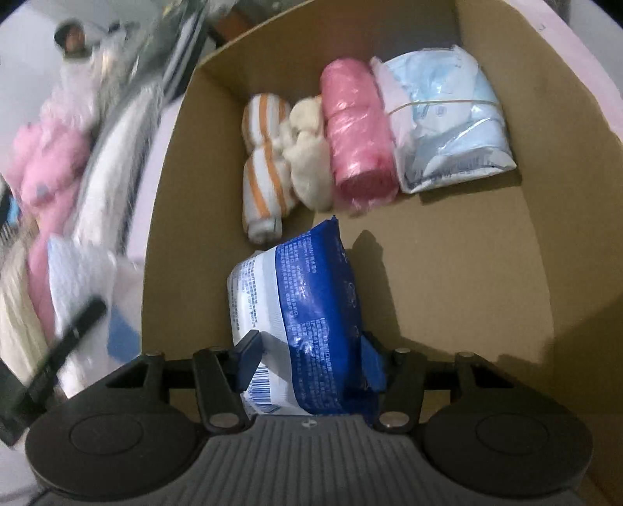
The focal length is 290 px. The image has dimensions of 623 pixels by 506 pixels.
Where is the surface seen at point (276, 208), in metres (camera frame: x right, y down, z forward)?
(-0.023, -0.039, 0.196)

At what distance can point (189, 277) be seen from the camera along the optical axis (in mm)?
160

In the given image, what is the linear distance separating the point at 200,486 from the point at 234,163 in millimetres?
218

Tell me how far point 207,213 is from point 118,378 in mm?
134

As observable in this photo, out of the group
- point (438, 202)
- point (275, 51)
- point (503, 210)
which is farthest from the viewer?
point (275, 51)

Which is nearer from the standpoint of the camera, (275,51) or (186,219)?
(186,219)

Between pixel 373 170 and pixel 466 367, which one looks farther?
pixel 373 170

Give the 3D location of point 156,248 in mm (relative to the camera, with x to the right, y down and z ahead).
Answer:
(-85, -9, 145)

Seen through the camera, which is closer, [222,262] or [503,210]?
[503,210]

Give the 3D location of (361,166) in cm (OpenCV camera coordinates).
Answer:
(3.1, -5.8, 16.3)

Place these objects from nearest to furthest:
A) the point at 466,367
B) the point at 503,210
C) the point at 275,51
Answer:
the point at 466,367
the point at 503,210
the point at 275,51

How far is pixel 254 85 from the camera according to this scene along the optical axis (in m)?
0.22

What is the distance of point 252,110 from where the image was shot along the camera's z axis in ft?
0.73

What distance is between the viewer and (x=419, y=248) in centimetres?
16.9

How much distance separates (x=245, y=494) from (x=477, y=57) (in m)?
0.26

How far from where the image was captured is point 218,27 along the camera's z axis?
3.082 feet

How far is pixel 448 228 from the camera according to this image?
0.533ft

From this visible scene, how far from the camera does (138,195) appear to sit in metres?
0.42

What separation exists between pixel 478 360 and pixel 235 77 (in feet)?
0.87

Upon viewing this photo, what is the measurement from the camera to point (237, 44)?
0.598ft

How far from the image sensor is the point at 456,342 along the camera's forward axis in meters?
0.14

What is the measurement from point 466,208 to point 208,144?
18.4cm

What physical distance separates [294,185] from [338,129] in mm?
49
